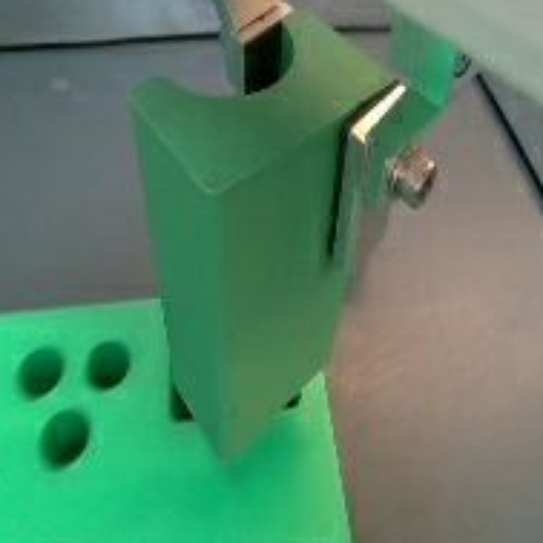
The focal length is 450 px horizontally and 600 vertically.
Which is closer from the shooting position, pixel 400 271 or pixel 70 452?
pixel 70 452

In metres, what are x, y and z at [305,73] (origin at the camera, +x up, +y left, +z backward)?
(0.039, -0.009, -0.118)

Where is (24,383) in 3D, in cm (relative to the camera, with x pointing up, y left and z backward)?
(-4.1, 12.1, -21.9)

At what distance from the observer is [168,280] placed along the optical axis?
0.431 feet

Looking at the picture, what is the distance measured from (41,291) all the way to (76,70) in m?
0.217

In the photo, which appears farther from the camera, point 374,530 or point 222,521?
point 374,530

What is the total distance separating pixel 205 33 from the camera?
48.8 cm

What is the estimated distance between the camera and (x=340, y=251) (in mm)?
131

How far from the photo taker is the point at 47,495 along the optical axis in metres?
0.186

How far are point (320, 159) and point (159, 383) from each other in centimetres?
13.8

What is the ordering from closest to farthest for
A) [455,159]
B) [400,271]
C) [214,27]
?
[400,271] < [455,159] < [214,27]

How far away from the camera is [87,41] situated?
18.58 inches

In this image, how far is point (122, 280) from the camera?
312 mm

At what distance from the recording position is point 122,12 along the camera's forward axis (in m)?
0.473

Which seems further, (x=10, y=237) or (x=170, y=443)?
(x=10, y=237)

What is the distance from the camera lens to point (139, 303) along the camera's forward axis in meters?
0.240

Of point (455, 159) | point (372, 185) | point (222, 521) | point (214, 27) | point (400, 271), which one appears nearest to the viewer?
point (372, 185)

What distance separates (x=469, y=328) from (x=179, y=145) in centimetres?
25.5

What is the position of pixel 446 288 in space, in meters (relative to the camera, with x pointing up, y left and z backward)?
(-0.009, -0.124, -0.317)

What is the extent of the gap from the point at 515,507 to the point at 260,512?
0.491 ft

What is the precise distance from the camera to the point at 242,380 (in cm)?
13.9

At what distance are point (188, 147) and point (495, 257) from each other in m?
0.298

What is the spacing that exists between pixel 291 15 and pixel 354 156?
4.4 cm
